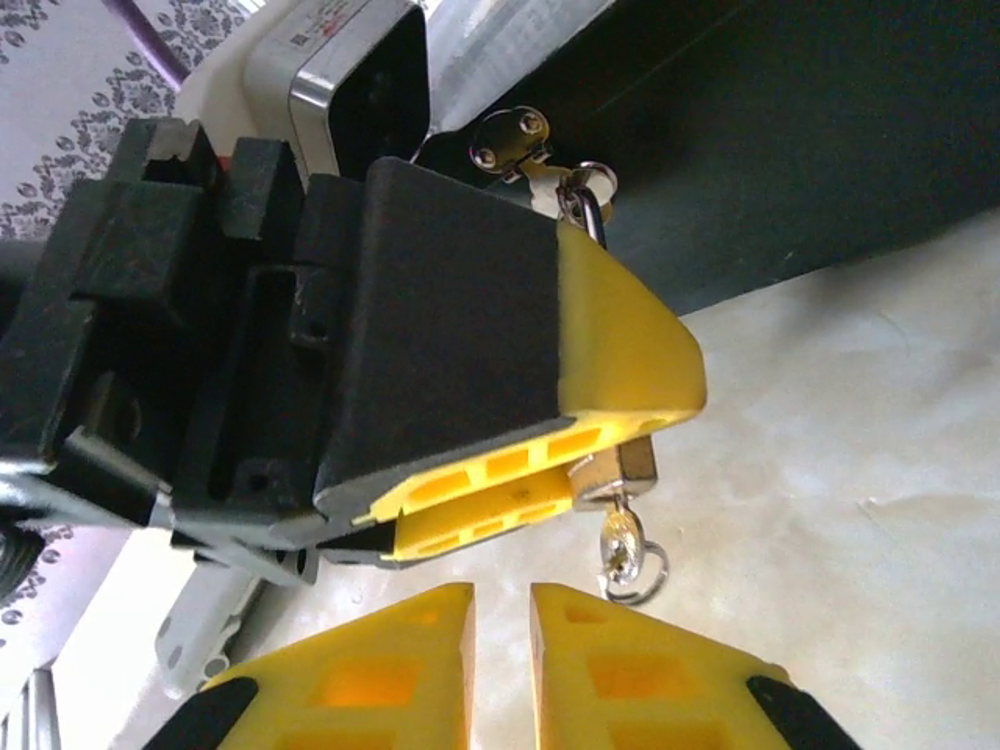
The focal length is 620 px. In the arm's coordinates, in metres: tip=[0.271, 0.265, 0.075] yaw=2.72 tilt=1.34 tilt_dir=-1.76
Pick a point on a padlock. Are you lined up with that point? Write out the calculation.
Padlock: pixel (633, 463)
Going straight down, the gripper lands at: (727, 711)
Offset right in the image ≈ 0.017 m, ignoring height (the point only appears left of the landing spot because of the viewpoint)
Offset up in the image ≈ 0.027 m
Image right, in the arm's axes = (cos(yaw), sin(yaw)) = (cos(2.72), sin(2.72)) = (-0.912, 0.409)
Image up, in the arm's axes = (-sin(yaw), cos(yaw)) = (-0.409, -0.912)
Move = offset right × image right + offset up × image up = 0.017 × (-0.912, 0.409) + 0.027 × (-0.409, -0.912) = (-0.027, -0.018) m
New position = tip + move = (0.271, 0.265) + (-0.027, -0.018) = (0.244, 0.247) m
Length of the move = √((-0.027)² + (-0.018)²) = 0.032 m
Lined up (within 0.02 m)? 0.032 ≥ 0.02, so no
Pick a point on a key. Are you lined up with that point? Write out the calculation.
Key: pixel (624, 539)
Going straight down, the gripper lands at: (727, 711)
Offset right in the image ≈ 0.007 m, ignoring height (the point only appears left of the landing spot because of the viewpoint)
Offset up in the image ≈ 0.021 m
Image right, in the arm's axes = (cos(yaw), sin(yaw)) = (cos(2.72), sin(2.72)) = (-0.912, 0.409)
Image up, in the arm's axes = (-sin(yaw), cos(yaw)) = (-0.409, -0.912)
Move = offset right × image right + offset up × image up = 0.007 × (-0.912, 0.409) + 0.021 × (-0.409, -0.912) = (-0.015, -0.016) m
New position = tip + move = (0.271, 0.265) + (-0.015, -0.016) = (0.256, 0.249) m
Length of the move = √((-0.015)² + (-0.016)²) = 0.022 m
Lined up (within 0.02 m)? 0.022 ≥ 0.02, so no
